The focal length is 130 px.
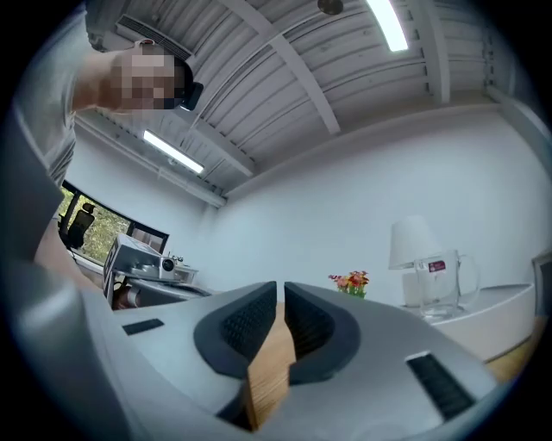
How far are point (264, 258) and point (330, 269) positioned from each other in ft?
2.772

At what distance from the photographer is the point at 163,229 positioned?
251.8 centimetres

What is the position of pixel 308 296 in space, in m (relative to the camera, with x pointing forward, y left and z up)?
(0.075, -0.019, -0.050)

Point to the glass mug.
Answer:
[438, 280]

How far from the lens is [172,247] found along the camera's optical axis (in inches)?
102.39

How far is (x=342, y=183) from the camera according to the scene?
1.258m

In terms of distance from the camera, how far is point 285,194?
1.790 m

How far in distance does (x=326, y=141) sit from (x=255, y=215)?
1.479m

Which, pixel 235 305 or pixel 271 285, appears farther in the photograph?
pixel 271 285

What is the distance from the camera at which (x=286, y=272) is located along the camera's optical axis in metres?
1.327

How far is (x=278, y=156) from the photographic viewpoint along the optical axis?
2.079 meters

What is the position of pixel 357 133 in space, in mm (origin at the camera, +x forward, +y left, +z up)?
(1224, -924, 1010)

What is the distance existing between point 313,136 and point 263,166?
1.018 m

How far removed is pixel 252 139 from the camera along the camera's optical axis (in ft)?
6.473

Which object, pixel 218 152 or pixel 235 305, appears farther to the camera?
pixel 218 152

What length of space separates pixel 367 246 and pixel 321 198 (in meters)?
0.691

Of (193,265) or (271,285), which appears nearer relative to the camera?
(271,285)

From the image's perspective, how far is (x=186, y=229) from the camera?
2904 millimetres
